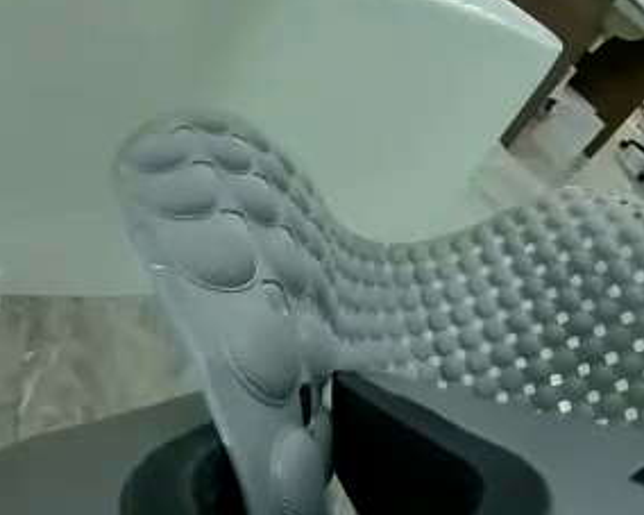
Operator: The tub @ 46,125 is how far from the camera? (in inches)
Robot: 10 in
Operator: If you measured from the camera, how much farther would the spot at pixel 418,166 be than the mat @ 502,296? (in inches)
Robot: 12 in
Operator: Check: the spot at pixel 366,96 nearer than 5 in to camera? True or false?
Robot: false
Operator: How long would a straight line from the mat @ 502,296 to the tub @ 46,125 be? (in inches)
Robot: 16 in
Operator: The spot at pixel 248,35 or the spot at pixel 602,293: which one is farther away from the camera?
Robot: the spot at pixel 248,35
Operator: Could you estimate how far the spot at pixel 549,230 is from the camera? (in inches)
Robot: 6 in
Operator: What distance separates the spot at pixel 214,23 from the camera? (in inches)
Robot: 9 in
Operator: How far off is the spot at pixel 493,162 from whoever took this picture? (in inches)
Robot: 47 in
